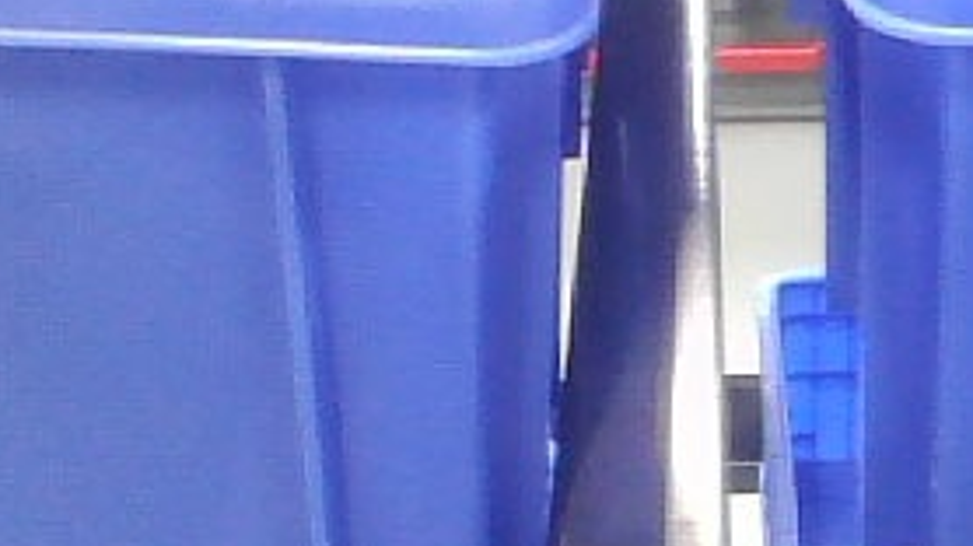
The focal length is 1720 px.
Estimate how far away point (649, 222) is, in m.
0.488
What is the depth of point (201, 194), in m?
0.287
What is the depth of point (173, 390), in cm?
30.8
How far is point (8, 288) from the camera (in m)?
0.297
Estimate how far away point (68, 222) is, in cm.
29.0
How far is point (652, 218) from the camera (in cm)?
48.9
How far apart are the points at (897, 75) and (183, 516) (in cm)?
15.6
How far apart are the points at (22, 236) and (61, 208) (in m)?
0.010
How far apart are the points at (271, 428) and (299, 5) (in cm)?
9.1
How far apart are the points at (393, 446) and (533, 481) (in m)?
0.044
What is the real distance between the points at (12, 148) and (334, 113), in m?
0.053
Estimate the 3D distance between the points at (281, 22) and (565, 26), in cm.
4.2
